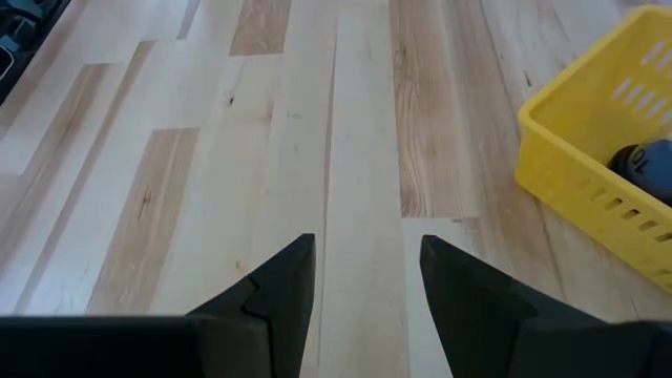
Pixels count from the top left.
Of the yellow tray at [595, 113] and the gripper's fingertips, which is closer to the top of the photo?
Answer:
The yellow tray at [595, 113] is closer to the top edge than the gripper's fingertips.
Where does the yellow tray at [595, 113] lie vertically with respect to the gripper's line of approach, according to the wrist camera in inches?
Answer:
Just 1.0 inches up.
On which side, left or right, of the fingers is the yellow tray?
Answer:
Should be right.
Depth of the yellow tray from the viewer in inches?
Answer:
About 8.4 inches.
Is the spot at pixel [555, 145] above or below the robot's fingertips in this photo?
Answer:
The spot at pixel [555, 145] appears above the robot's fingertips in the photo.
